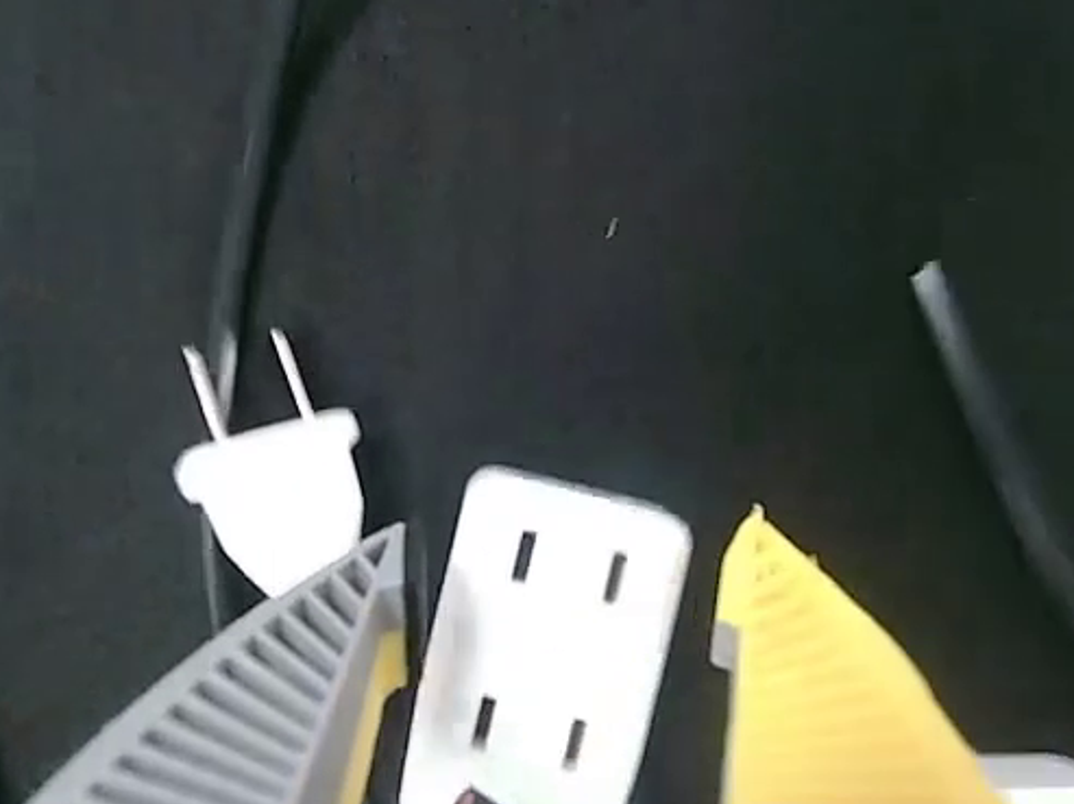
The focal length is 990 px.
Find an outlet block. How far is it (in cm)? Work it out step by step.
Location: (543, 685)
Opposite edges: (423, 671), (650, 725)
Apparent span = √((650 − 423)² + (725 − 671)²) = 233 px
True span ≈ 3.2 cm
Depth = focal length × true span / apparent span = 990 × 3.2 / 233 = 13.6 cm
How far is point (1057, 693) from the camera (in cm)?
14.0
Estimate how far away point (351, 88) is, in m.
0.139
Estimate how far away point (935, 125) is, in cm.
14.3
